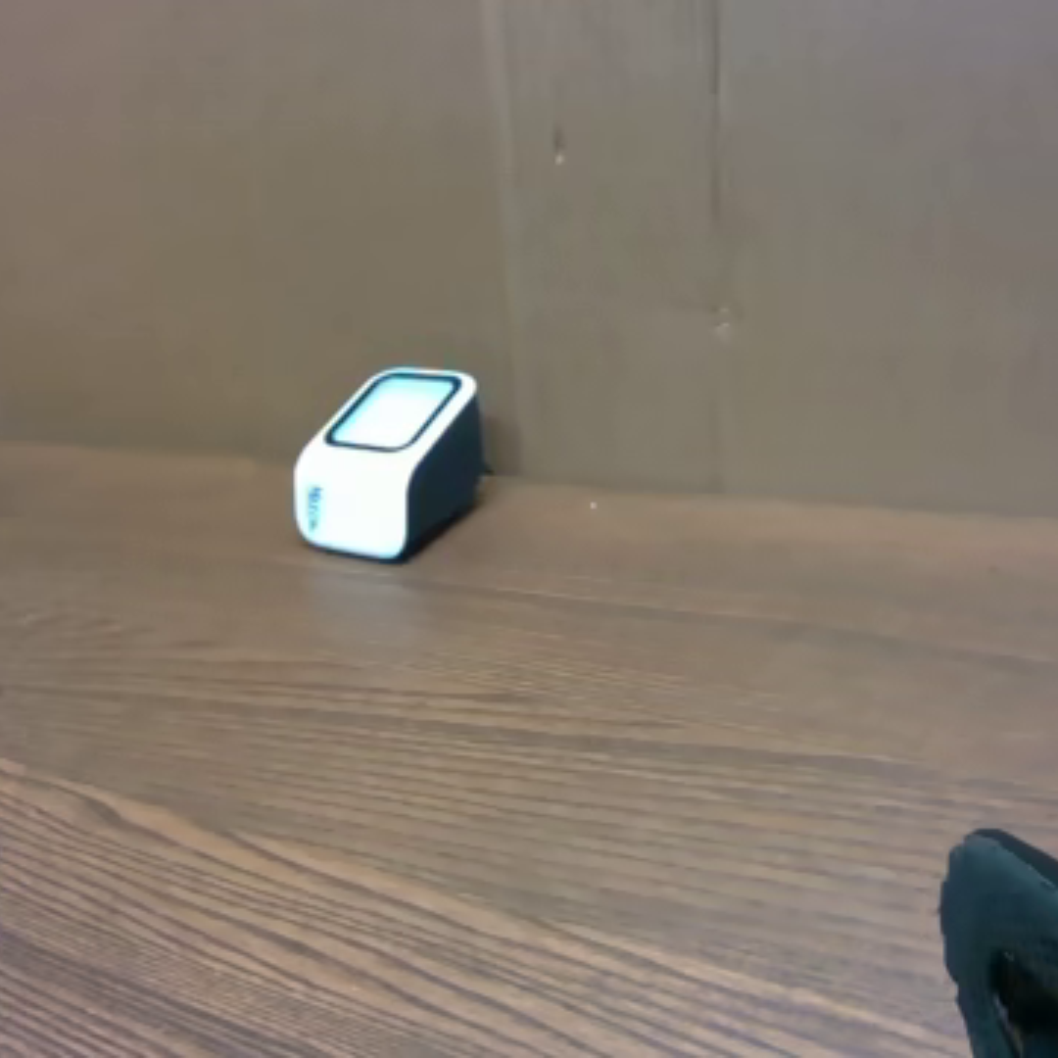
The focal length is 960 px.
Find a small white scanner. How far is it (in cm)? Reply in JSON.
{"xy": [389, 465], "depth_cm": 58.4}
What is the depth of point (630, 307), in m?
0.62
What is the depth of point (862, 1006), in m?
0.29
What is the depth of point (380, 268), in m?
0.69
